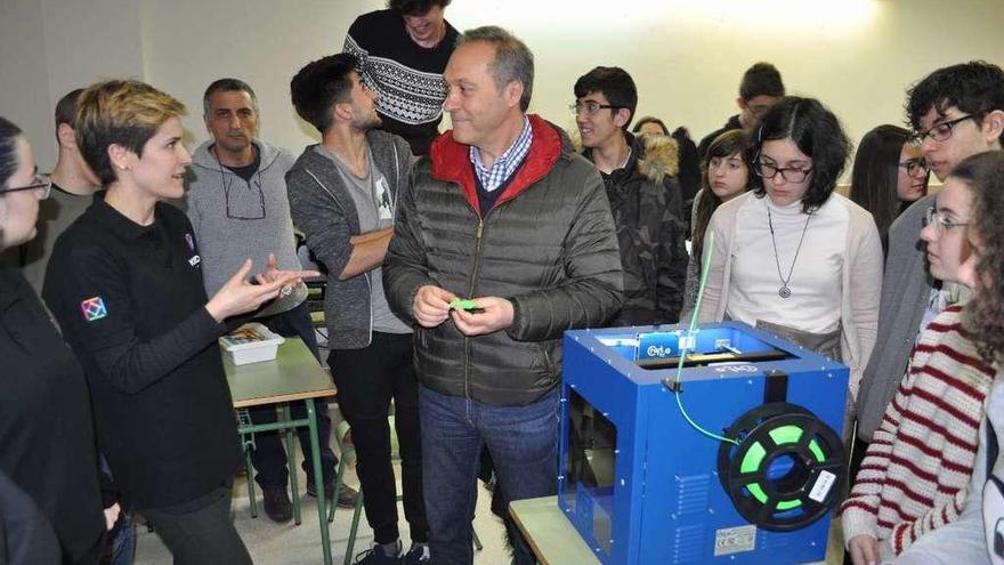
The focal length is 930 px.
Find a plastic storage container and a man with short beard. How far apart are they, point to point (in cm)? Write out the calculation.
Plastic storage container: pixel (251, 344), depth ≈ 277.9 cm
Man with short beard: pixel (251, 233), depth ≈ 304.7 cm
Difference across the image ≈ 35.3 cm
Depth difference = 304.7 − 277.9 = 26.8 cm
Straight-line distance = √(difference across the image² + depth difference²) = √(35.3² + 26.8²) = 44.3 cm
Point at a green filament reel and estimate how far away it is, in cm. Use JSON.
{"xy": [782, 467], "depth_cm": 155.7}
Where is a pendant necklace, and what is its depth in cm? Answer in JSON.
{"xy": [777, 261], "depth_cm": 214.2}
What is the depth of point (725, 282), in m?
2.25
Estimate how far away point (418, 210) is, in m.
2.06
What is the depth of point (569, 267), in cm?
198.5
